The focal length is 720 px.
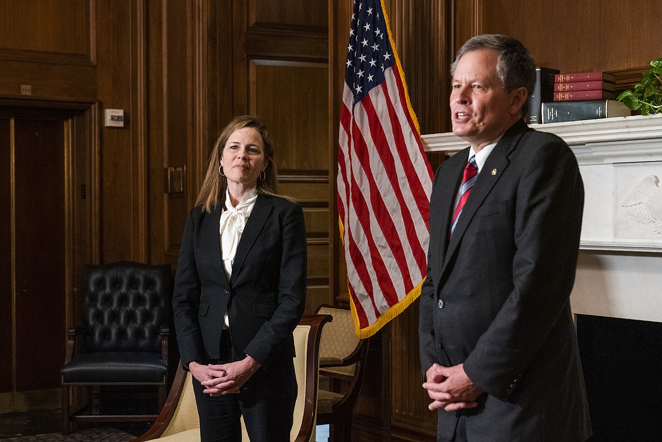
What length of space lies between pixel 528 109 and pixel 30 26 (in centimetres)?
481

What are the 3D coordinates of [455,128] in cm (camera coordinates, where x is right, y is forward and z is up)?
(30, 171, 22)

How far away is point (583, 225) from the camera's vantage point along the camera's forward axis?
3.10m

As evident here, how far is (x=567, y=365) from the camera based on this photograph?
1.62 meters

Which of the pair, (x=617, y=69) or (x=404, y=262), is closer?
(x=617, y=69)

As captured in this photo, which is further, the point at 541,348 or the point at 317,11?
the point at 317,11

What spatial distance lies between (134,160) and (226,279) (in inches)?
154

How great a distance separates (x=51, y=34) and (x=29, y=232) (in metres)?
1.55

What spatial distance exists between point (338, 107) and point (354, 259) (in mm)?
1120

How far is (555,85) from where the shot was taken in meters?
3.03

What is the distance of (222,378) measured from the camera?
2160mm

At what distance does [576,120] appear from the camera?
9.57 ft

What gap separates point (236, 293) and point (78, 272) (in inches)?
155

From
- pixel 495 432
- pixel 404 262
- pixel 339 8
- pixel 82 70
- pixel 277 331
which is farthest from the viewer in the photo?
pixel 82 70

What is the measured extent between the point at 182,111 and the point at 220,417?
13.1 feet

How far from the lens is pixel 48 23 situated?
5.59 m

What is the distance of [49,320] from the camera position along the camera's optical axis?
5.76 metres

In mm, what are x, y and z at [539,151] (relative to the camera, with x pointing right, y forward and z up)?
(467, 1606, 155)

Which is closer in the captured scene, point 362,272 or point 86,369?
point 362,272

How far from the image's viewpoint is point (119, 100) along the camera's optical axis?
5.82 meters

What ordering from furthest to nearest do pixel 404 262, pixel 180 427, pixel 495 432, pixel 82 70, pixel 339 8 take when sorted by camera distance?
1. pixel 82 70
2. pixel 339 8
3. pixel 404 262
4. pixel 180 427
5. pixel 495 432

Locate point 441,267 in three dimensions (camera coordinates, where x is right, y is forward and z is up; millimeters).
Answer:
(264, 1714, -110)

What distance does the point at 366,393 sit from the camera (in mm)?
4359
